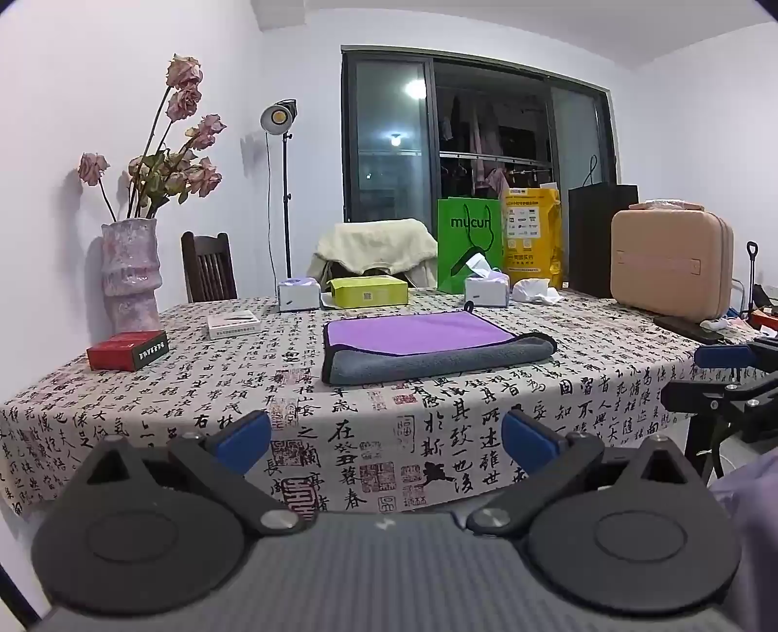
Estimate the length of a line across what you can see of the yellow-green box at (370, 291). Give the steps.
Physical size ≈ 18.3 cm
Opposite edges: (330, 293), (408, 290)
Size in pixels = √((408 − 330)² + (293 − 290)²) = 78 px
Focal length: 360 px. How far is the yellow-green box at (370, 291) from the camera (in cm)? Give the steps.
Distance = focal length × physical size / size in pixels = 360 × 18.3 / 78 = 84.5 cm
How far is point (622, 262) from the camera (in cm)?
73.3
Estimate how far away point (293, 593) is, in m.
0.042
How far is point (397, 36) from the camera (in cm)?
205.0
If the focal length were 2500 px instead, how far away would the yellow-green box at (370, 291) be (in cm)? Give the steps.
Distance = focal length × physical size / size in pixels = 2500 × 18.3 / 78 = 586.5 cm
